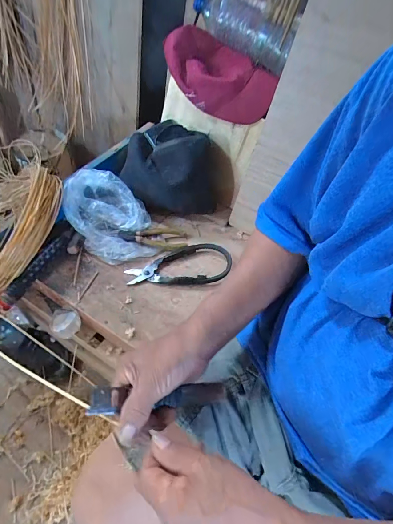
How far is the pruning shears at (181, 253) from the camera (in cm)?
64.8
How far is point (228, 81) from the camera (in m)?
0.609
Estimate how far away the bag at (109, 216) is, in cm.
64.2
